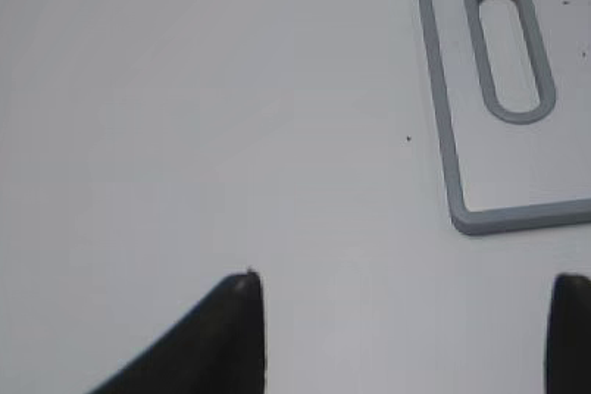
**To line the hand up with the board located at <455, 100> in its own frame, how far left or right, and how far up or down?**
right 3.2 cm, down 5.1 cm

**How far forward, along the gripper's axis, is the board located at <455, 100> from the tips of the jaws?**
28.8 cm

